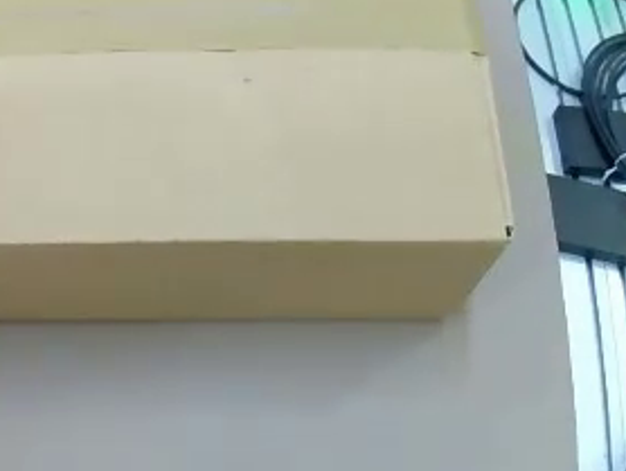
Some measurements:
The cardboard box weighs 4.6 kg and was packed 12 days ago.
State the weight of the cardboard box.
4.6 kg
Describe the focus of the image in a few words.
Slightly soft and blurry
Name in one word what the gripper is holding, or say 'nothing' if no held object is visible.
Nothing
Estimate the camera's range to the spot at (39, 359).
41.2 cm.
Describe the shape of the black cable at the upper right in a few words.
Coiled in loops
